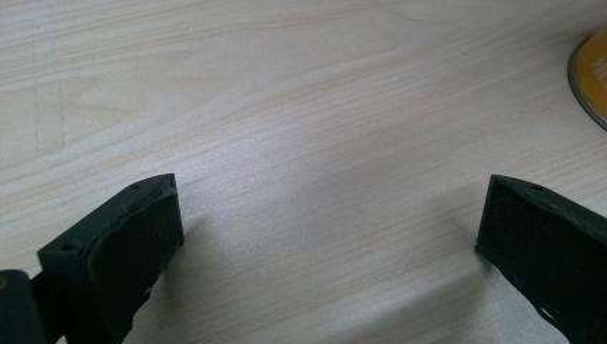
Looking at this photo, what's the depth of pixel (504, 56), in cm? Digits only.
13.4
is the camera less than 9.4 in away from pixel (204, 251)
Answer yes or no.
yes
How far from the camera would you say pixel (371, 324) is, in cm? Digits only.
8.9
